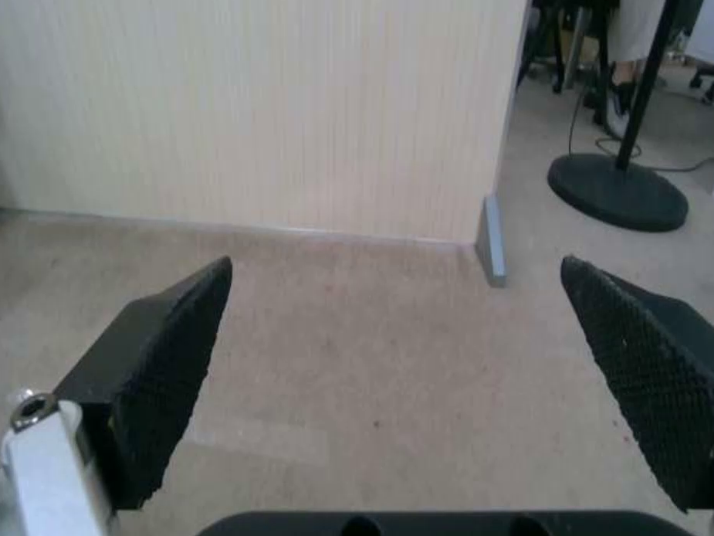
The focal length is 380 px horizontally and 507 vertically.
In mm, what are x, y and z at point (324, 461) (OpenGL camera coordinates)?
(-44, -199, -520)

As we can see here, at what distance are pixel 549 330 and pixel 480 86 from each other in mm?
389

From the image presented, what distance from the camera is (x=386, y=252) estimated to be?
0.897 m

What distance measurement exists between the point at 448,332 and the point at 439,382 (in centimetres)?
10.7

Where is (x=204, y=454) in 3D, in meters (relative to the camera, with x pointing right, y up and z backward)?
(-0.209, -0.192, -0.522)

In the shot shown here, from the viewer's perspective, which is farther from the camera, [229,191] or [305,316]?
[229,191]

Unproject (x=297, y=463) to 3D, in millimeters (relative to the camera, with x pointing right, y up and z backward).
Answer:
(-80, -199, -517)

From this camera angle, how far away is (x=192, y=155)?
875 millimetres

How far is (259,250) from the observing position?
889mm

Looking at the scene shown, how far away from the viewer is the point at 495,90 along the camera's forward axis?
0.758 m

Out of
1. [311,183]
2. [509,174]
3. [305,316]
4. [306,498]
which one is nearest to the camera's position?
[306,498]

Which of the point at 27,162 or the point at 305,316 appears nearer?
the point at 305,316

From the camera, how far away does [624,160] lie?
1.203m

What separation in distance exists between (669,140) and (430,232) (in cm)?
140.9

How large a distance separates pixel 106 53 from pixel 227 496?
2.358ft

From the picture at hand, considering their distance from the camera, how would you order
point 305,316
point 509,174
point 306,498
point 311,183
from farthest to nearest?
1. point 509,174
2. point 311,183
3. point 305,316
4. point 306,498

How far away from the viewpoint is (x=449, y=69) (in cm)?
74.5

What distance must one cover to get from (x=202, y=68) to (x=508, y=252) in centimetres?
75.9

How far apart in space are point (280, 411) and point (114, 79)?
654 mm

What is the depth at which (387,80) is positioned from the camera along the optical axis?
76.5 centimetres

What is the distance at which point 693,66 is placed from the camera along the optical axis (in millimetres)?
2941

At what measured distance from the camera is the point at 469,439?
1.808 feet

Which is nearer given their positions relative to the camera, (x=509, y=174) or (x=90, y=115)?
(x=90, y=115)
